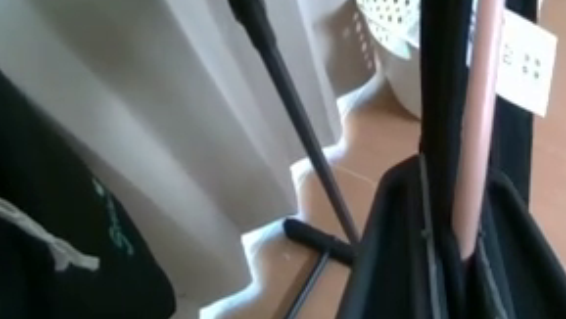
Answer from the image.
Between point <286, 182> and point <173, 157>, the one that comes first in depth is point <173, 157>.
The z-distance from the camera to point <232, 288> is 1.35 metres.
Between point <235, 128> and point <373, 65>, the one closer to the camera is point <235, 128>.
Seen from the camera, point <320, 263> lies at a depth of 1.38 metres.
